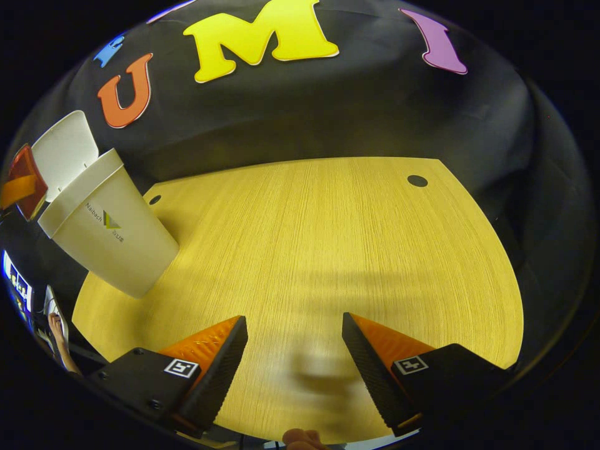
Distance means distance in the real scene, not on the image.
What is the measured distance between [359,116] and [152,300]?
2.165 feet

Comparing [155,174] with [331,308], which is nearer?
[331,308]

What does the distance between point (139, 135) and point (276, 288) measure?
67.4 centimetres

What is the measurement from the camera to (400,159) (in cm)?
51.2

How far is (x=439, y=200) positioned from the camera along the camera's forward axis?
37.6 centimetres

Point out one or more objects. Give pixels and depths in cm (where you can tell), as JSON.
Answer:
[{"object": "white plastic garbage bin", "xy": [109, 234]}, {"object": "pale wooden worktop", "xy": [318, 250], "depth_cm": 33.7}]

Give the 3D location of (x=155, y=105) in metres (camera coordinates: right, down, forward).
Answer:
(-0.413, -0.399, 0.357)

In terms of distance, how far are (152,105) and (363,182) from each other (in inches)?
25.60

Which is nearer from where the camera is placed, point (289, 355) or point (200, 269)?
point (289, 355)

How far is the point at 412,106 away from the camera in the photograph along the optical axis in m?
0.351

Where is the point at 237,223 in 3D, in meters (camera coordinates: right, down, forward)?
(-0.133, -0.004, 0.415)

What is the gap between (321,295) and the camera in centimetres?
27.7

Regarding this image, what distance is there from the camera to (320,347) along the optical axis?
219 millimetres

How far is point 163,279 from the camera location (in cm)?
33.1

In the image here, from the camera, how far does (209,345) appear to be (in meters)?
0.093

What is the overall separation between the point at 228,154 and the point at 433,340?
67.9cm

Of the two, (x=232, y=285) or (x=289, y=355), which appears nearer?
(x=289, y=355)

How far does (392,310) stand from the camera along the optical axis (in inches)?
9.43
